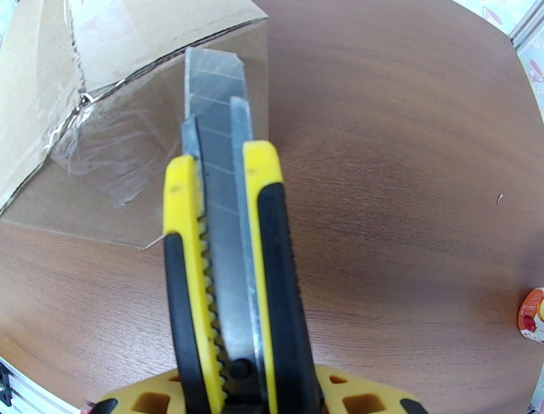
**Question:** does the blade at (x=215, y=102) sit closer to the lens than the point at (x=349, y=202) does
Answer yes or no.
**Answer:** Yes

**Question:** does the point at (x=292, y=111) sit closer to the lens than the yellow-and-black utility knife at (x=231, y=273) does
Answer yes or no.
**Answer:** No

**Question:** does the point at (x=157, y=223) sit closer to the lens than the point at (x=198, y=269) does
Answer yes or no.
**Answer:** No

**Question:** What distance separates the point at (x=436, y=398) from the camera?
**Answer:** 8.0 inches

